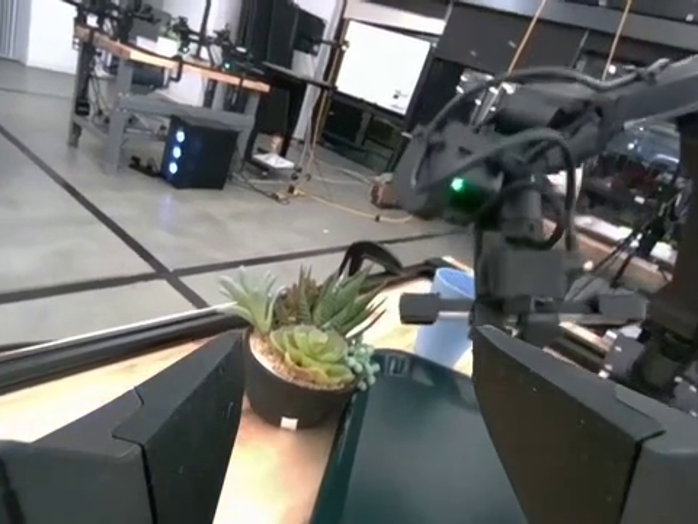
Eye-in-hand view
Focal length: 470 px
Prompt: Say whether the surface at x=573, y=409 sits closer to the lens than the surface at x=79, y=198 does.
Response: yes

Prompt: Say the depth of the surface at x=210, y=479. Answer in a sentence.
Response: Along the camera's viewing axis, the surface at x=210, y=479 is 0.08 m out.

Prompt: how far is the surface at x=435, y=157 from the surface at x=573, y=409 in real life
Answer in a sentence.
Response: A string stretched from the surface at x=573, y=409 to the surface at x=435, y=157 would measure 0.32 m.

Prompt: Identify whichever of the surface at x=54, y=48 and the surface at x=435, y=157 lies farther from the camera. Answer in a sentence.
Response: Between the surface at x=54, y=48 and the surface at x=435, y=157, the greater distance from the camera belongs to the surface at x=54, y=48.

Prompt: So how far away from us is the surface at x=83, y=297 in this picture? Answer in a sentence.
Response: The depth of the surface at x=83, y=297 is 1.63 m.

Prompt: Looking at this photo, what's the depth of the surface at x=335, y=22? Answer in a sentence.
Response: The surface at x=335, y=22 appears at a camera distance of 4.39 m.

